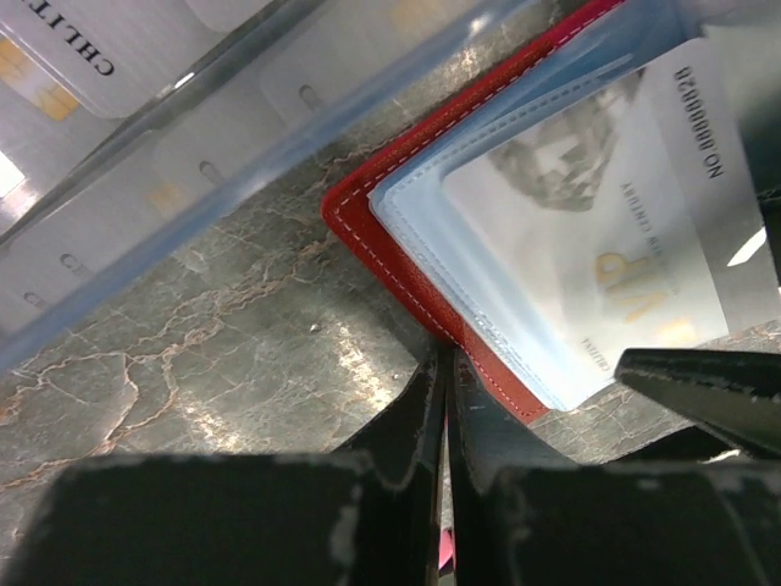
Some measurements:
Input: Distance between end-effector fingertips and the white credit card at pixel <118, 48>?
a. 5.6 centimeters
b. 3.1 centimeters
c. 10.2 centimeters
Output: c.
